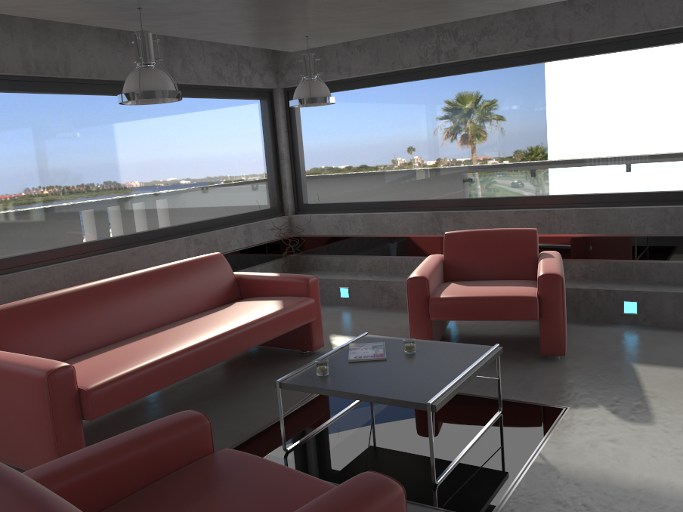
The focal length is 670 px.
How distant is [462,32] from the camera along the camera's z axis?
652cm

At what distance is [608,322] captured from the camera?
590 cm

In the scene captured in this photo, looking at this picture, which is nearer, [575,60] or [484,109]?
[575,60]

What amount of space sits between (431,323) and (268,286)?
1428 millimetres

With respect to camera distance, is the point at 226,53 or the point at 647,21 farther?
the point at 226,53

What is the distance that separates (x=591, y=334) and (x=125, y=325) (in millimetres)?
3728

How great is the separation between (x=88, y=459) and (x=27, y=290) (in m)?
3.19

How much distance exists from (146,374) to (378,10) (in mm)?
2947

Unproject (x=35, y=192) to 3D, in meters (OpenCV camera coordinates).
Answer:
(-2.46, -0.51, 5.34)

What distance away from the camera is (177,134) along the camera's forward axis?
6.64 meters

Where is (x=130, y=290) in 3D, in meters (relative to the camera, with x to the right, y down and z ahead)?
(-1.57, 0.26, 4.97)

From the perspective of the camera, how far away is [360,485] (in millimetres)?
2046

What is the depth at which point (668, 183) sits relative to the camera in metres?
5.98

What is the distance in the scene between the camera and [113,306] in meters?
4.79

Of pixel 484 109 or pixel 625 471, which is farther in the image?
pixel 484 109

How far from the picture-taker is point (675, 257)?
589 centimetres

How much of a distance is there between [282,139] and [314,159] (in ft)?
1.48

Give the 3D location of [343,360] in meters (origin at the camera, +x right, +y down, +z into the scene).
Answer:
(0.01, 0.64, 4.08)

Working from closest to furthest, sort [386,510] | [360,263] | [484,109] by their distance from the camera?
[386,510]
[484,109]
[360,263]

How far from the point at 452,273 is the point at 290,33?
2439 mm

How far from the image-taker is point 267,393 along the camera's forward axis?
482cm

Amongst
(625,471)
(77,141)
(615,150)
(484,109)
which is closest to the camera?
(625,471)

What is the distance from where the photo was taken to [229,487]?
2.41 meters
